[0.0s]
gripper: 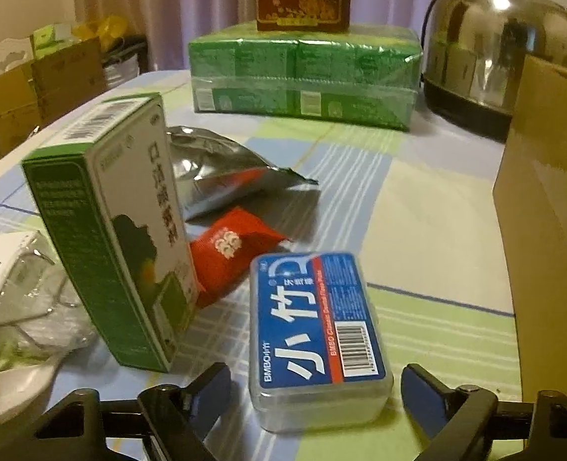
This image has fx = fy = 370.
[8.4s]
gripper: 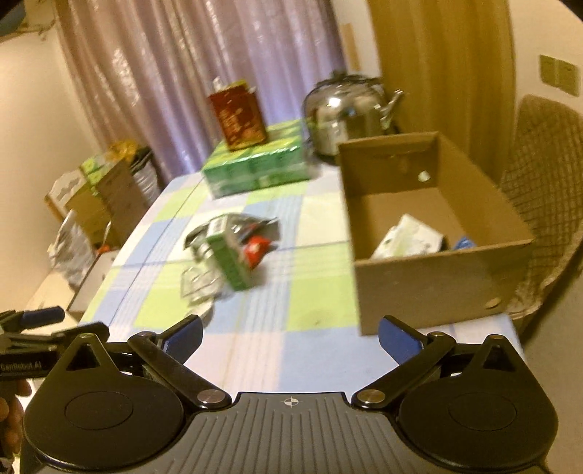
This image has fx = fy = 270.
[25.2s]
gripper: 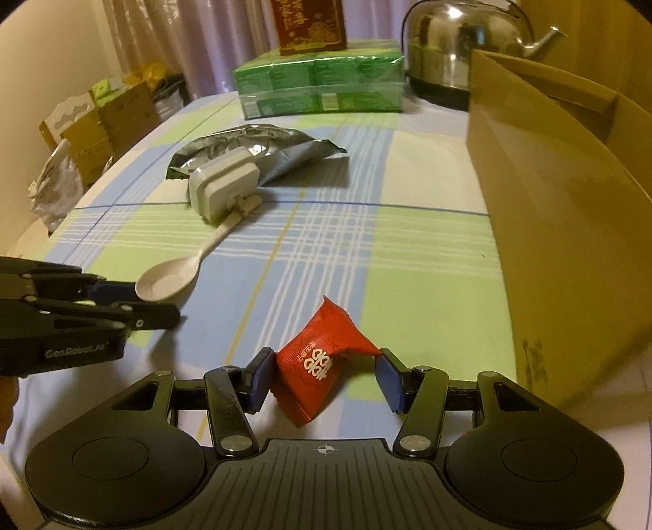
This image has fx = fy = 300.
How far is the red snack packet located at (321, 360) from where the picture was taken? Somewhere near 13.2cm.
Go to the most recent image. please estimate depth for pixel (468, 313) It's 18.0cm away.
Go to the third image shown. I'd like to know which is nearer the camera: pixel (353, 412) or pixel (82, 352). Looks like pixel (82, 352).
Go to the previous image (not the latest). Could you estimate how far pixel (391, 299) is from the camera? It's 27.3cm away.
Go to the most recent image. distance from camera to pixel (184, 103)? Roughly 129.6cm.
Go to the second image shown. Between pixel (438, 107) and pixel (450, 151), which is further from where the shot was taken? Pixel (438, 107), by depth.
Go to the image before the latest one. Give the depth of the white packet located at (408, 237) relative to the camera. About 36.5cm.
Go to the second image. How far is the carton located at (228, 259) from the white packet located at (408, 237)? It's about 26.4cm.
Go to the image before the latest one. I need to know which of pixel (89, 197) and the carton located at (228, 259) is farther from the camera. That would be pixel (89, 197).
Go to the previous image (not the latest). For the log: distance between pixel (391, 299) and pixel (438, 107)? It's about 72.4cm.
